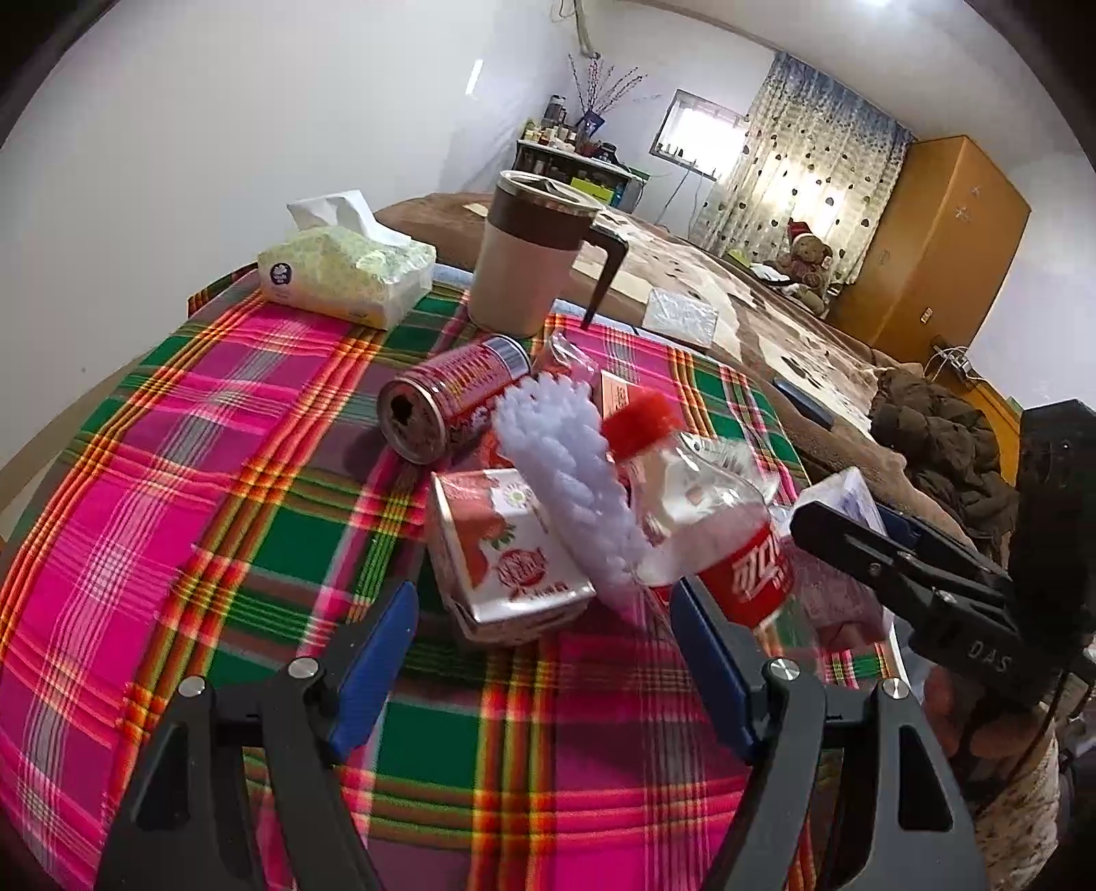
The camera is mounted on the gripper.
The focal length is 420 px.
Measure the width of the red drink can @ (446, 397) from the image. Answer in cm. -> 5
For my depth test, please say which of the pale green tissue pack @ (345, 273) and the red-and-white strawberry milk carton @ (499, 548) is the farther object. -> pale green tissue pack
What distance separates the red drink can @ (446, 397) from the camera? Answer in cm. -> 19
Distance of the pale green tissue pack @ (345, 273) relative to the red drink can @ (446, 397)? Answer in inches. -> 6
